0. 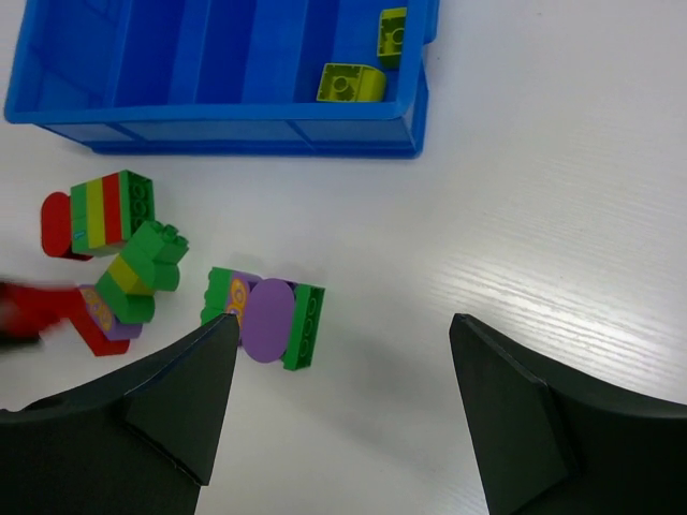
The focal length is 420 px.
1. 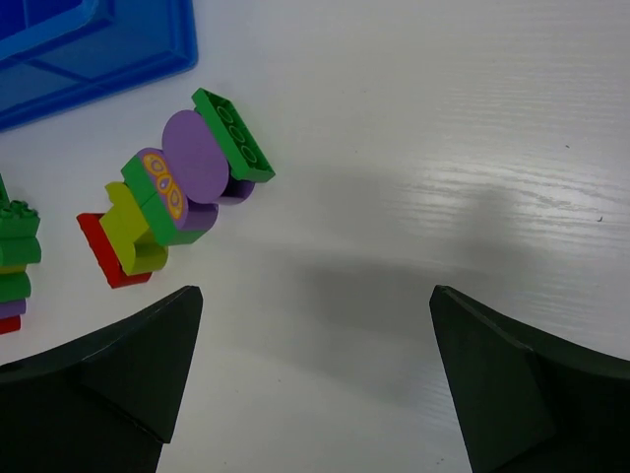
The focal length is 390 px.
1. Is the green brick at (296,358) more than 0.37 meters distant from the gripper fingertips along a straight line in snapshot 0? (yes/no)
No.
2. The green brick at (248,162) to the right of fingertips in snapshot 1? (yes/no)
No.
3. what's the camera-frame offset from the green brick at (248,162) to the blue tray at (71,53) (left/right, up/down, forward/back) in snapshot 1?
0.11 meters left, then 0.07 meters up, then 0.00 meters forward.
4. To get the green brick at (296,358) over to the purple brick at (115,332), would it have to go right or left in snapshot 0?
Left.
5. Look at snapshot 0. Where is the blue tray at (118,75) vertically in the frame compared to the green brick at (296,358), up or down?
Up.
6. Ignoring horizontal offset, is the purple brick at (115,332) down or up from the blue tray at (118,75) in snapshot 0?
Down.
